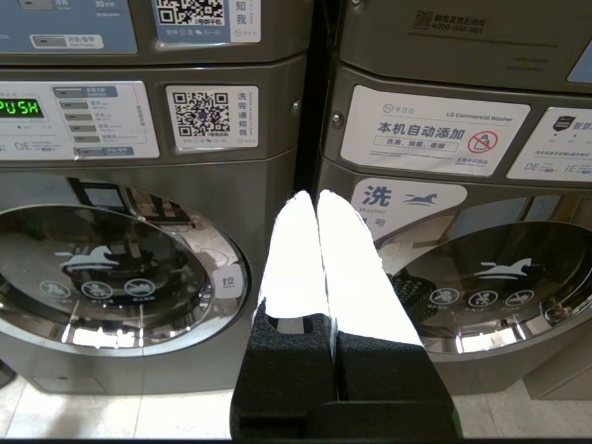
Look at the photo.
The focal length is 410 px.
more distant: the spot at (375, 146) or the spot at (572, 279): the spot at (572, 279)
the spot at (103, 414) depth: 1.097 meters
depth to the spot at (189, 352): 0.938 meters
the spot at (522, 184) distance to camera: 0.541 meters
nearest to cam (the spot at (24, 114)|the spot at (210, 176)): the spot at (24, 114)
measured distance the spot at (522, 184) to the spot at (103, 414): 1.152 meters
